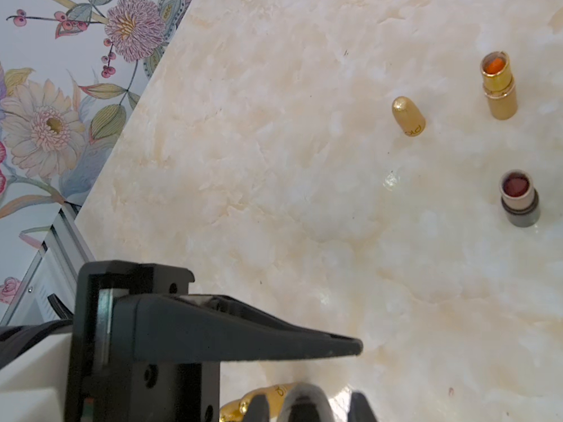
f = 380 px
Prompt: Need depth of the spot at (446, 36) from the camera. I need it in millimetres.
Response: 308 mm

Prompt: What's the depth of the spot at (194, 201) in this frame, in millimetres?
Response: 450 mm

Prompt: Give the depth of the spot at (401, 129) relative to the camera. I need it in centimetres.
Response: 31.4 cm

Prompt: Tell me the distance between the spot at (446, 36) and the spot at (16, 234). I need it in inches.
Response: 25.8 in

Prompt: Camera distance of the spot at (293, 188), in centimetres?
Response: 36.8 cm

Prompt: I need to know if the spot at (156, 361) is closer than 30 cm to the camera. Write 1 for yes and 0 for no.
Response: 1

